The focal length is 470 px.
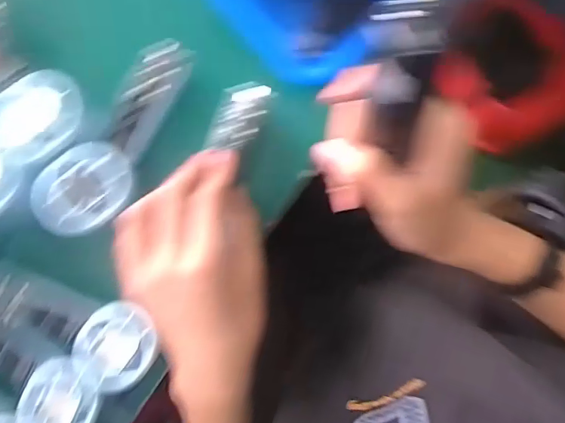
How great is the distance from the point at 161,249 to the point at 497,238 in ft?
0.771

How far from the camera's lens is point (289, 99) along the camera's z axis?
38.0cm

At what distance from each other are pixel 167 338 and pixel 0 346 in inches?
5.56

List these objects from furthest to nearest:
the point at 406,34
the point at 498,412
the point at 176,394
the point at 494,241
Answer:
the point at 176,394 > the point at 494,241 > the point at 498,412 > the point at 406,34

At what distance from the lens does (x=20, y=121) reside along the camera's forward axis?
35.1 centimetres

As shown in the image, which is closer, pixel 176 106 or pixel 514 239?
pixel 514 239

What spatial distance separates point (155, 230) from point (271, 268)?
196 millimetres

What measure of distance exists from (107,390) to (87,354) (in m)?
0.031

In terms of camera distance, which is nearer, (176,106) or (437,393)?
(437,393)

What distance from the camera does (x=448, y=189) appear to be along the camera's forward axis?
0.299m

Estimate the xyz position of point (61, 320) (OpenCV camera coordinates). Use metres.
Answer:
(-0.170, 0.084, 0.365)

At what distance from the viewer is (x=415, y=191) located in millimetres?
295

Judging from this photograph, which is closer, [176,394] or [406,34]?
[406,34]

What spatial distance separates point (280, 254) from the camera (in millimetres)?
503

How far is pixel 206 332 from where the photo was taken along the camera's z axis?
1.102ft

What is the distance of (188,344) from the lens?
346 millimetres

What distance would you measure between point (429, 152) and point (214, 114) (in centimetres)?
17.3

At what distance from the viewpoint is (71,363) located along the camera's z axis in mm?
359

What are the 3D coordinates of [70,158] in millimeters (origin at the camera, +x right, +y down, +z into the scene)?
(-155, -39, 351)

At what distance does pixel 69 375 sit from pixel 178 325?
4.01 inches

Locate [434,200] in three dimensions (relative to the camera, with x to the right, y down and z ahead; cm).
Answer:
(9.7, -0.7, 30.0)

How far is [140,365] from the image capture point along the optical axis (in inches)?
13.89

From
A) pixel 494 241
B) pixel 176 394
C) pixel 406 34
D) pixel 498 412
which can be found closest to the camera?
pixel 406 34
